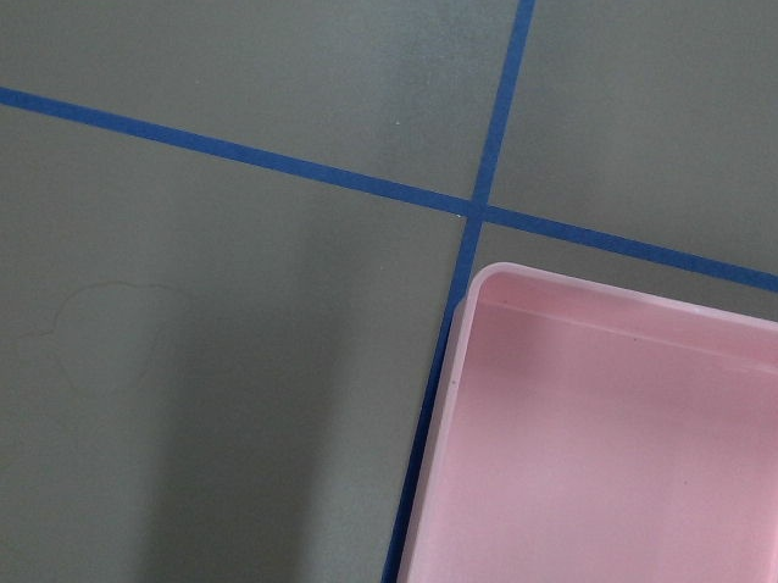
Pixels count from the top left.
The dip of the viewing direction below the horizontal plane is 87 deg.
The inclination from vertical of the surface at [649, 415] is 90 deg.
